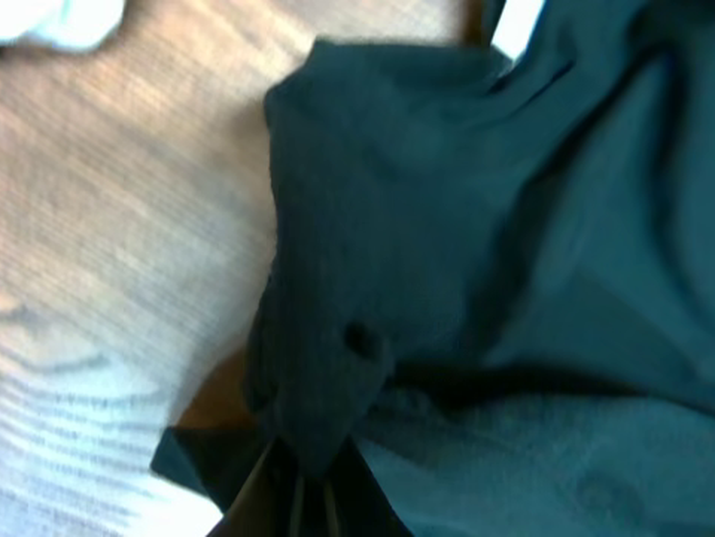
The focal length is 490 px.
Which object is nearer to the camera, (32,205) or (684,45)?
(32,205)

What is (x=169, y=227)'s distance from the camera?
198 millimetres

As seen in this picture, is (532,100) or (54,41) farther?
(532,100)

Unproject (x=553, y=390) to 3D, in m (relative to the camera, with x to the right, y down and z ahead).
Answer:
(0.085, 0.053, 0.219)

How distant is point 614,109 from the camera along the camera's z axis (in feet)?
0.698

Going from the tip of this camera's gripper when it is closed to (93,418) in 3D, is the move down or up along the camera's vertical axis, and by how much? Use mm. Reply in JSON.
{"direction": "down", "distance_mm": 32}

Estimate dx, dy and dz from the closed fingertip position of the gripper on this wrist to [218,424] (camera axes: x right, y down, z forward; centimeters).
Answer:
(-5.3, 3.6, 11.6)

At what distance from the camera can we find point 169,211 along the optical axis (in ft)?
0.646

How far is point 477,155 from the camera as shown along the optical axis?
206mm

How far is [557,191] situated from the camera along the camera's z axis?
21.0 centimetres

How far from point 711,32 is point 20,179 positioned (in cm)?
29.0

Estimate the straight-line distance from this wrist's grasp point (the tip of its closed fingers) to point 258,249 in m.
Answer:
0.122

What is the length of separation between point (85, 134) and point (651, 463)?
0.279m

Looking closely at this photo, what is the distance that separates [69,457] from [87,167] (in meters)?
0.127

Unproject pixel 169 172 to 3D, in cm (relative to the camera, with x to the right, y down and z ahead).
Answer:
(-7.8, -4.0, 19.5)

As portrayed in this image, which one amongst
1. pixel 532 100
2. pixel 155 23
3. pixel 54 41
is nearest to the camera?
pixel 54 41

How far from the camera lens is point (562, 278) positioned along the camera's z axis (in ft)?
0.698

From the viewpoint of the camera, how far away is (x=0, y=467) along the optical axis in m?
0.200

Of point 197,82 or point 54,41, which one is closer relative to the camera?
point 54,41

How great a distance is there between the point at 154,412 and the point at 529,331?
167mm

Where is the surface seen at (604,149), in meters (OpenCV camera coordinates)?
(0.103, -0.050, 0.211)

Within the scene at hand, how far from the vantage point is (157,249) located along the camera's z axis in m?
0.198

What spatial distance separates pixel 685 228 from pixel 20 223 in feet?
0.917

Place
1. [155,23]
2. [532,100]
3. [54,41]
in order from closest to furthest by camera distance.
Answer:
[54,41]
[155,23]
[532,100]

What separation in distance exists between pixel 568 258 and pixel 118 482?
0.723ft

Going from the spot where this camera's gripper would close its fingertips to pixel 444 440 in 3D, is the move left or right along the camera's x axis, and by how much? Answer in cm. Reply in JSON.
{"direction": "right", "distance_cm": 4.5}

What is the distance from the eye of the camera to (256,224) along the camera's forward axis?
0.665 feet
